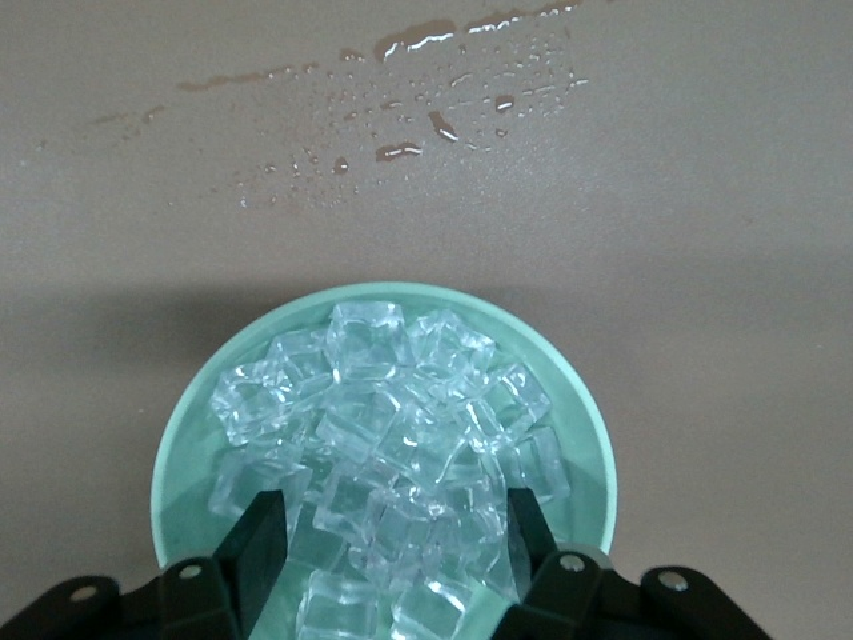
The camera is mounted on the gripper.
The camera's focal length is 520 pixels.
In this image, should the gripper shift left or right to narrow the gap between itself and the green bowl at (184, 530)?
Left.
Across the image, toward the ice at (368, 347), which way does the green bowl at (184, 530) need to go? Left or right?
Right.
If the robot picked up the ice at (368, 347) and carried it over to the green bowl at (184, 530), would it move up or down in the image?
Down.
